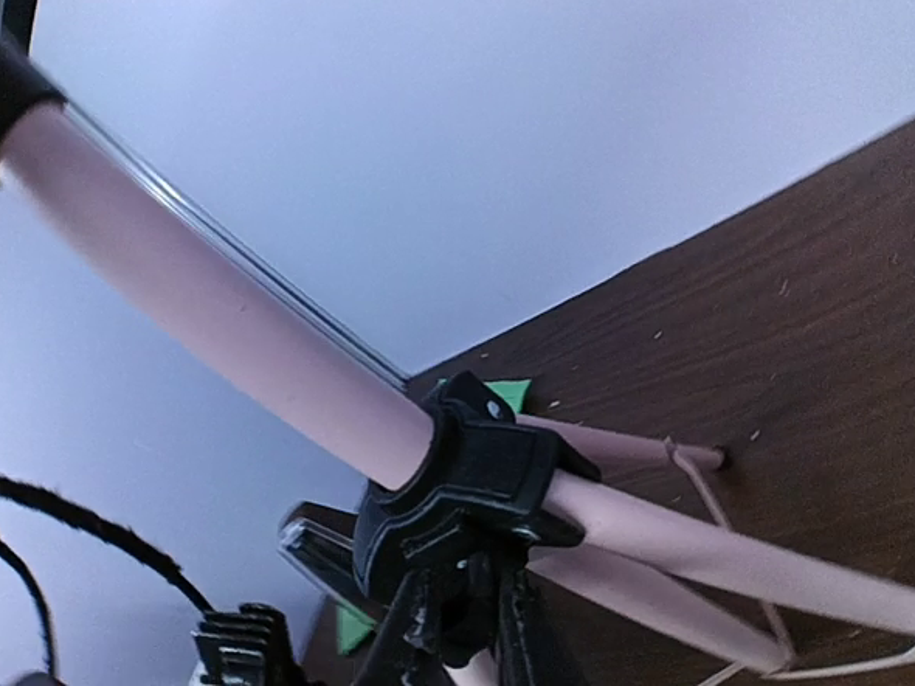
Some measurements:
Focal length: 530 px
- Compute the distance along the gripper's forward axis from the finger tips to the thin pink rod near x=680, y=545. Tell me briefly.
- Still 1 cm.
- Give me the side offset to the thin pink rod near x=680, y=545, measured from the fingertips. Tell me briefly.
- Roughly 5 cm right.
